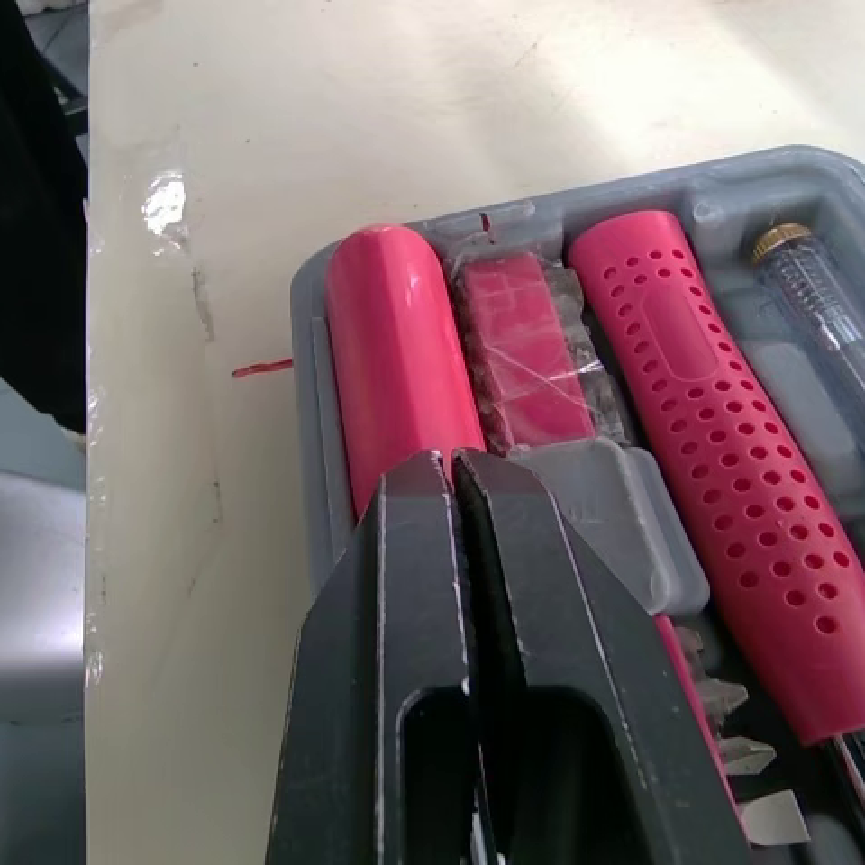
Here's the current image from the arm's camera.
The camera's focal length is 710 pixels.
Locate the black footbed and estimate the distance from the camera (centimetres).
No black footbed in this image.
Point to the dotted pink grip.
(739, 487)
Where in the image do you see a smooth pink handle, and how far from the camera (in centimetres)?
(395, 363), 11 centimetres
